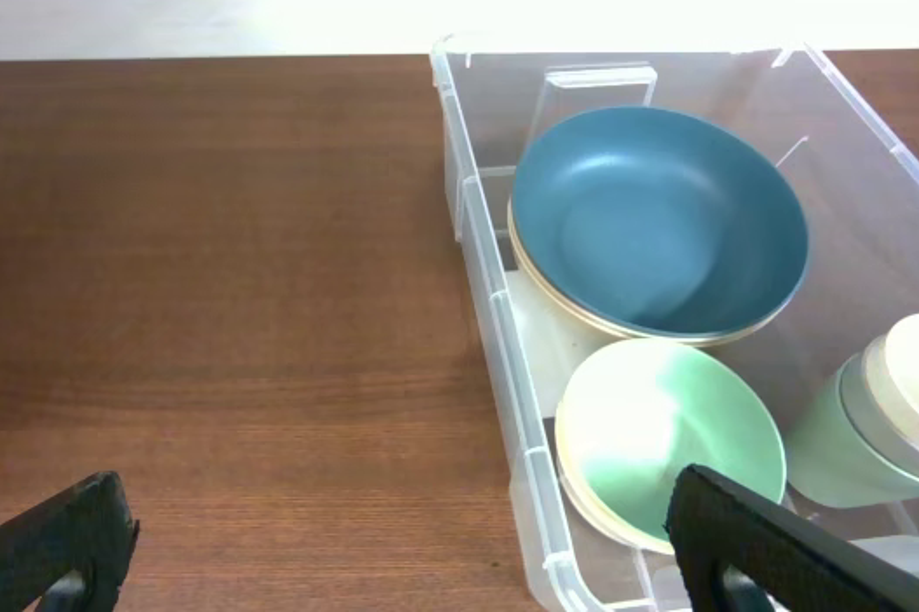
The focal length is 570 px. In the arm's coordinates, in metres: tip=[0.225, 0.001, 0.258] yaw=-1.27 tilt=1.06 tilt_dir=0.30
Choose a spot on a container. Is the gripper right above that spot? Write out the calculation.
Container: pixel (518, 81)
Going straight down, the gripper lands: below the image
Offset right in the image ≈ 0.088 m
Offset up in the image ≈ 0.368 m
Image right, in the arm's axes = (cos(yaw), sin(yaw)) = (cos(-1.27), sin(-1.27)) = (0.296, -0.955)
Image up, in the arm's axes = (-sin(yaw), cos(yaw)) = (0.955, 0.296)
Move = offset right * image right + offset up * image up = 0.088 * (0.296, -0.955) + 0.368 * (0.955, 0.296) = (0.377, 0.025) m
New position = tip + move = (0.225, 0.001) + (0.377, 0.025) = (0.602, 0.026) m
Distance to move = sqrt(0.377^2 + 0.025^2) = 0.378 m
Lined up (within 0.02 m)? 0.378 >= 0.02, so no
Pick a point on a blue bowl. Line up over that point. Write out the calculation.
Blue bowl: pixel (658, 213)
Going straight down, the gripper lands: below the image
Offset right in the image ≈ 0.203 m
Offset up in the image ≈ 0.289 m
Image right, in the arm's axes = (cos(yaw), sin(yaw)) = (cos(-1.27), sin(-1.27)) = (0.296, -0.955)
Image up, in the arm's axes = (-sin(yaw), cos(yaw)) = (0.955, 0.296)
Move = offset right * image right + offset up * image up = 0.203 * (0.296, -0.955) + 0.289 * (0.955, 0.296) = (0.336, -0.108) m
New position = tip + move = (0.225, 0.001) + (0.336, -0.108) = (0.561, -0.107) m
Distance to move = sqrt(0.336^2 + (-0.108)^2) = 0.353 m
Lined up already (within 0.02 m)? 0.353 >= 0.02, so no
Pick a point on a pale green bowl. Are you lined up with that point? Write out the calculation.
Pale green bowl: pixel (658, 412)
Going straight down, the gripper lands: below the image
Offset right in the image ≈ 0.171 m
Offset up in the image ≈ 0.127 m
Image right, in the arm's axes = (cos(yaw), sin(yaw)) = (cos(-1.27), sin(-1.27)) = (0.296, -0.955)
Image up, in the arm's axes = (-sin(yaw), cos(yaw)) = (0.955, 0.296)
Move = offset right * image right + offset up * image up = 0.171 * (0.296, -0.955) + 0.127 * (0.955, 0.296) = (0.172, -0.126) m
New position = tip + move = (0.225, 0.001) + (0.172, -0.126) = (0.397, -0.125) m
Distance to move = sqrt(0.172^2 + (-0.126)^2) = 0.213 m
Lined up (within 0.02 m)? 0.213 >= 0.02, so no
